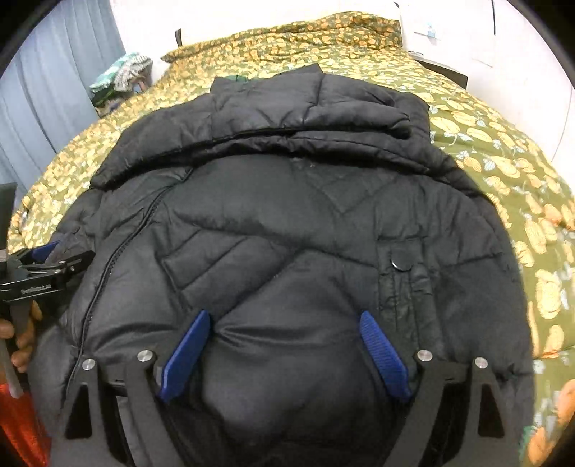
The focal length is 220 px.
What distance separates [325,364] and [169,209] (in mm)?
136

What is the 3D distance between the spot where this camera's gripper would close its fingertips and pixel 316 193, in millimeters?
74

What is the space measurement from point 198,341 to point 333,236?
8.3 cm

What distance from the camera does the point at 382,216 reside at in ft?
0.404

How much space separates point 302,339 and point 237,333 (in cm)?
2.9

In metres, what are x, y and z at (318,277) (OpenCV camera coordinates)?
(0.017, 0.013, 0.105)

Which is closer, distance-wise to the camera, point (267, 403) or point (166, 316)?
point (267, 403)

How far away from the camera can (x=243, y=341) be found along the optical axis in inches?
3.60

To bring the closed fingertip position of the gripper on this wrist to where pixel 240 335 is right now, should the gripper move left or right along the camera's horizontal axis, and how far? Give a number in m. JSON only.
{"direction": "left", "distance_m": 0.020}

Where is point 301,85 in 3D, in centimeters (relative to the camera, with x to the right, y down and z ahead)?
(2.0, -18.1, 19.6)

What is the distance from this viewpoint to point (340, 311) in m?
0.097

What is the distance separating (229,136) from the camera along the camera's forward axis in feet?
0.568

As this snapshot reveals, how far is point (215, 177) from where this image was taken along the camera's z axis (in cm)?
15.6

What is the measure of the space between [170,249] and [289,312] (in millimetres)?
79

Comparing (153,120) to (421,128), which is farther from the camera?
(153,120)

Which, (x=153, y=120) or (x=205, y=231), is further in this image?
(x=153, y=120)

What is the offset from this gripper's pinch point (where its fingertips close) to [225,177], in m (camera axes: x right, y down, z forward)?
(-0.044, -0.089, 0.024)

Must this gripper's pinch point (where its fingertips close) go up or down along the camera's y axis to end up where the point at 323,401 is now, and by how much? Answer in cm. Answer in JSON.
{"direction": "down", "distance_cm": 2.4}

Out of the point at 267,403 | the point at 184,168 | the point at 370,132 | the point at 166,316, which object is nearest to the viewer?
the point at 267,403

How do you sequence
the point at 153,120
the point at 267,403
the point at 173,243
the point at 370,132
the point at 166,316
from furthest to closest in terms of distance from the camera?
the point at 153,120 → the point at 370,132 → the point at 173,243 → the point at 166,316 → the point at 267,403

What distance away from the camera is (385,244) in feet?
0.368

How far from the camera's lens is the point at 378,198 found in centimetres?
13.2

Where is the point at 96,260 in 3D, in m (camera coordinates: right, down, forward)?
(-0.134, 0.008, 0.117)

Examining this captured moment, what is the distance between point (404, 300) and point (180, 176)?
0.647 feet

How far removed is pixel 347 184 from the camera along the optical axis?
14.1 cm

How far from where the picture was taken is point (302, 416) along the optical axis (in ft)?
0.227

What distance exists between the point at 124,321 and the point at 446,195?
0.217 m
